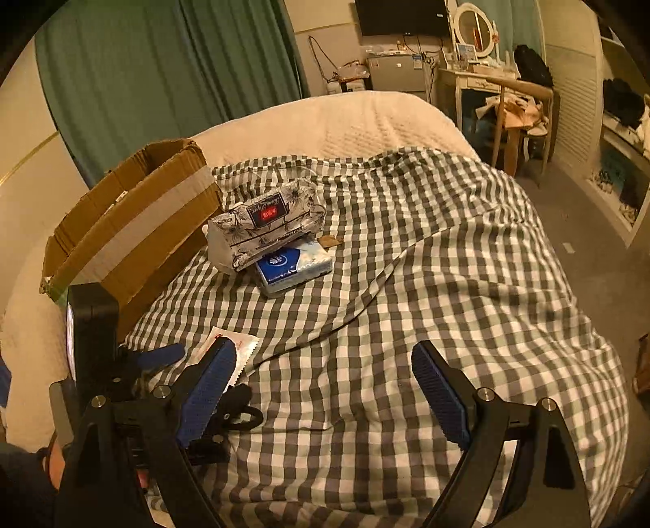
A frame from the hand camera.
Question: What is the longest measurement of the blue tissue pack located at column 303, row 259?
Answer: 2.9 in.

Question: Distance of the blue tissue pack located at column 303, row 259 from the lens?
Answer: 10.0 in.

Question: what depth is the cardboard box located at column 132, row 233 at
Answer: 9.0 in.

